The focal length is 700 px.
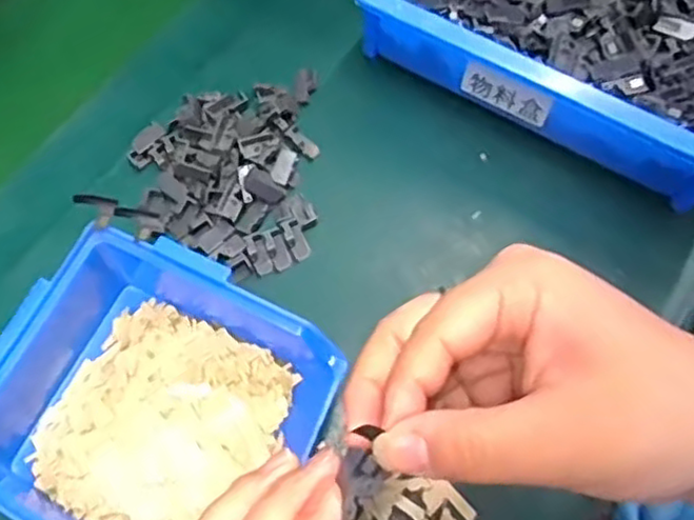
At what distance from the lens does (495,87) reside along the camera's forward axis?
1.292 ft

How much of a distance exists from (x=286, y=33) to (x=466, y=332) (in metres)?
0.284

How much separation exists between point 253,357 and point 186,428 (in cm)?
4.5

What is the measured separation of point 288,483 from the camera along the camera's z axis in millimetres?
228

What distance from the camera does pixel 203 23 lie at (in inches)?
17.73

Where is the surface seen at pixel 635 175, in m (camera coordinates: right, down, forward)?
(0.153, -0.048, 0.395)

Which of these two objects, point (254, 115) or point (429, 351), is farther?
point (254, 115)

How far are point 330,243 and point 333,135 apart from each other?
7.0 cm

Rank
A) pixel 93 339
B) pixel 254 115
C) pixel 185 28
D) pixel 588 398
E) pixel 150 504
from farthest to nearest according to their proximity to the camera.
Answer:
pixel 185 28, pixel 254 115, pixel 93 339, pixel 150 504, pixel 588 398

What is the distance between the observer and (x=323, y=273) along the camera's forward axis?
1.268 ft

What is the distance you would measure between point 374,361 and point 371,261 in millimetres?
148

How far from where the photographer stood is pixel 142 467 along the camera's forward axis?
329 millimetres

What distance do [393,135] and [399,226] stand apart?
2.30 inches

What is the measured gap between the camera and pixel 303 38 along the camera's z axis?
439mm

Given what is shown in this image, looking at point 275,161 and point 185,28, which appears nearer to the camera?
point 275,161

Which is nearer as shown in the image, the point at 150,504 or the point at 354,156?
the point at 150,504

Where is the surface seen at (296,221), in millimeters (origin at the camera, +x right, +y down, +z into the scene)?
(-30, -23, 390)

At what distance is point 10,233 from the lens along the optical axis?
0.385 m

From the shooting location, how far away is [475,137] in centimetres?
42.2

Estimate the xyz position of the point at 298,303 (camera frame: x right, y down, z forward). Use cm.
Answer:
(-2.7, 2.2, 37.7)

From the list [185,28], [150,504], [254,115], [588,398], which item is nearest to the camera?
[588,398]

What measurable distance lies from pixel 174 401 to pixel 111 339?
5.2cm

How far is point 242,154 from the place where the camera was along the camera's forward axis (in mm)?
390
